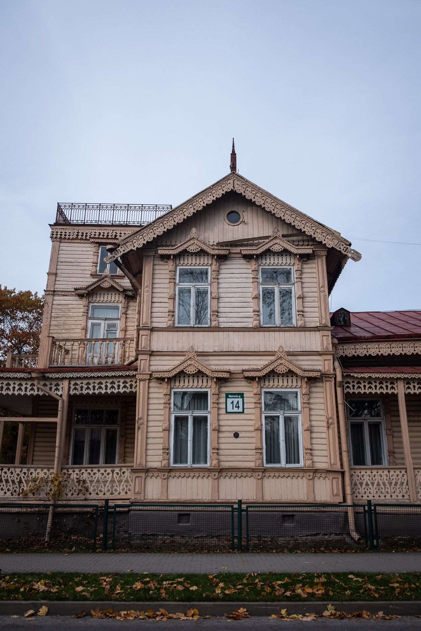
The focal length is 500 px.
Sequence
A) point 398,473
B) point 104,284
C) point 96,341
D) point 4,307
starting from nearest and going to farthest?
1. point 398,473
2. point 96,341
3. point 104,284
4. point 4,307

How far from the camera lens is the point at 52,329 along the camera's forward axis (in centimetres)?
2050

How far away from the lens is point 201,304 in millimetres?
14617

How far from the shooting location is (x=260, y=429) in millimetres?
13398

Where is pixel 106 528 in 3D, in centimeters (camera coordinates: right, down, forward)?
(-230, 473, 1095)

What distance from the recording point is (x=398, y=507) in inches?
512

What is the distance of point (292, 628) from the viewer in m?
6.48

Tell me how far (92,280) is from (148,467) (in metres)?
10.5

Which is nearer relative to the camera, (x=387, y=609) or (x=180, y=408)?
(x=387, y=609)

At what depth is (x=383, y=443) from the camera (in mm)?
15039

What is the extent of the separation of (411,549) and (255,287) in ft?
25.3

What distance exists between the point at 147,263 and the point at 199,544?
7869 mm

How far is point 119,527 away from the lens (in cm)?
1295

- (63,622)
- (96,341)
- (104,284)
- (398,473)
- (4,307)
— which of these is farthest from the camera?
(4,307)

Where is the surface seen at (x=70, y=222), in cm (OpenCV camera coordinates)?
(-650, -431, 2295)

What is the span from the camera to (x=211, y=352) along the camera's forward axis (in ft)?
45.9

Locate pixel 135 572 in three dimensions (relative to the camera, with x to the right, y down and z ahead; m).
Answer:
(-1.34, 4.57, 8.79)

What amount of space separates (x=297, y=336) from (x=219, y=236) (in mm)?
3904

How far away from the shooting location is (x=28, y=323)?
3491 cm

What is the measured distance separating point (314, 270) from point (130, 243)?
5536 millimetres

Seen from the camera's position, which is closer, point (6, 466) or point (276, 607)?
point (276, 607)

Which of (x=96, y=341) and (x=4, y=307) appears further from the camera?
(x=4, y=307)

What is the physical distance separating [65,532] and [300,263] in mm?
9956
